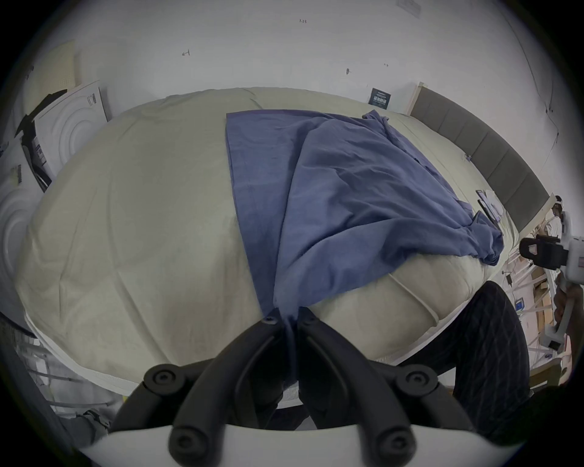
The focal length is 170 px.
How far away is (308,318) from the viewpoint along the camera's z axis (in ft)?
0.297

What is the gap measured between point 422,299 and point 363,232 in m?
0.110

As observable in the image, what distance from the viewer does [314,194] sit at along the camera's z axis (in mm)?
192

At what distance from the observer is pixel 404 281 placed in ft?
0.530

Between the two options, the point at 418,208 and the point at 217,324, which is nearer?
the point at 217,324

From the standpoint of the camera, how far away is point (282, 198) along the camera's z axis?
19.5cm

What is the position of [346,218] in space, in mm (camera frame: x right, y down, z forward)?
(59, -17, 181)

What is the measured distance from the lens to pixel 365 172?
0.782ft

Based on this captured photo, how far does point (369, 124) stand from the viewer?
40.7 centimetres

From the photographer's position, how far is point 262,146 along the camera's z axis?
262 millimetres

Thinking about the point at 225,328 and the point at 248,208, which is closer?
the point at 225,328

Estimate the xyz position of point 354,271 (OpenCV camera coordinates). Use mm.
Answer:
(56, 34, 146)

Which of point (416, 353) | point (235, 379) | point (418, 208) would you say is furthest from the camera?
point (418, 208)

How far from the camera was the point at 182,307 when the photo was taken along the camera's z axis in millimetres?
120

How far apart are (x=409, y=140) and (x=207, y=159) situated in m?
0.650

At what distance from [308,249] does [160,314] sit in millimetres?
146

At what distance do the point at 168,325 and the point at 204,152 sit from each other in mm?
258

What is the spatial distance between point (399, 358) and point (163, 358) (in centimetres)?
21.1

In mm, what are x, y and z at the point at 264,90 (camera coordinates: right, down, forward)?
(-131, -682, 626)

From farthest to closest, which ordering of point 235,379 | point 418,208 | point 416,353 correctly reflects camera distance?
point 418,208
point 416,353
point 235,379

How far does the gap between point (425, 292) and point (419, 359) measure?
0.259 feet

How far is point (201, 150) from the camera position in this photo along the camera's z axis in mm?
248
